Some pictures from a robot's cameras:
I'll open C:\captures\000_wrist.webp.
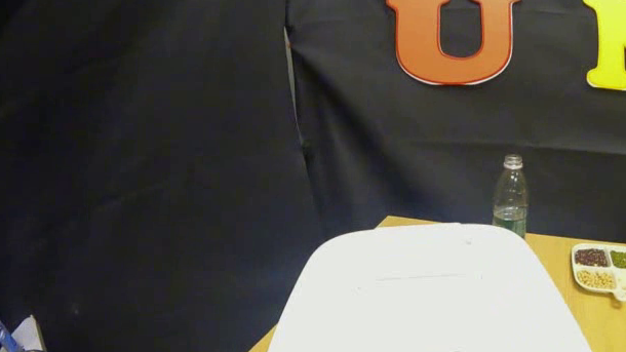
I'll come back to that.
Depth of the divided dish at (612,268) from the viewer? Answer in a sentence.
From the viewpoint of this photo, the divided dish at (612,268) is 0.361 meters away.
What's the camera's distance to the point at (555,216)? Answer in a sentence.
In this image, the depth of the point at (555,216) is roughly 0.595 meters.
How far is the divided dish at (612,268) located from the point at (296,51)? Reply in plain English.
Straight-line distance, the divided dish at (612,268) to the point at (296,51): 0.933 meters.
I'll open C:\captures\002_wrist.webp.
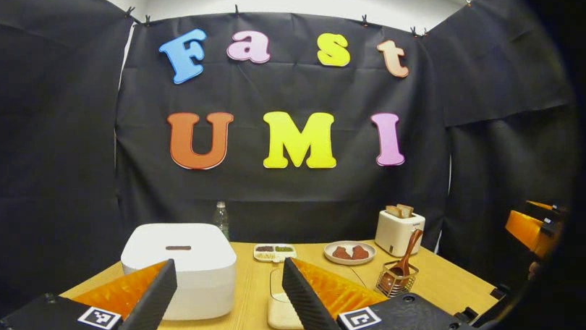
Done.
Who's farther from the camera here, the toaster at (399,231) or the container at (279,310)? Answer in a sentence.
Measured from the camera, the farther of the toaster at (399,231) and the container at (279,310) is the toaster.
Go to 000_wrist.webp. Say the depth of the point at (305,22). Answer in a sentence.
The point at (305,22) sits 0.811 meters from the camera.
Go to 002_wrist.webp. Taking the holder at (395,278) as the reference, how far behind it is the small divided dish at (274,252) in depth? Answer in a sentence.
Behind the holder at (395,278), at a greater camera distance, sits the small divided dish at (274,252), by 0.346 meters.
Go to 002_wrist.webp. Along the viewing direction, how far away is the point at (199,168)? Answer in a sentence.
The point at (199,168) lies at roughly 0.980 meters from the camera.
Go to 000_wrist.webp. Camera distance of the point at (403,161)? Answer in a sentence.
The depth of the point at (403,161) is 0.774 meters.
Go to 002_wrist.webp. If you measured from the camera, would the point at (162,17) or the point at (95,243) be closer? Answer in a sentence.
Between the point at (95,243) and the point at (162,17), the nearer to the camera turns out to be the point at (95,243).
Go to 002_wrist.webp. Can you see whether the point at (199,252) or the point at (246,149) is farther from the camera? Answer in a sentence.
Between the point at (199,252) and the point at (246,149), the more distant from the lens is the point at (246,149).
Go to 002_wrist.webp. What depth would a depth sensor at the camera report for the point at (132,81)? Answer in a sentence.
Measured from the camera, the point at (132,81) is 0.900 meters away.
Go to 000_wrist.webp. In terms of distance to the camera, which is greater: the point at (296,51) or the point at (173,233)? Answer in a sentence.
Between the point at (296,51) and the point at (173,233), the greater distance from the camera belongs to the point at (296,51).
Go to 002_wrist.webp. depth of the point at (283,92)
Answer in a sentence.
Along the camera's viewing axis, the point at (283,92) is 1.055 meters out.
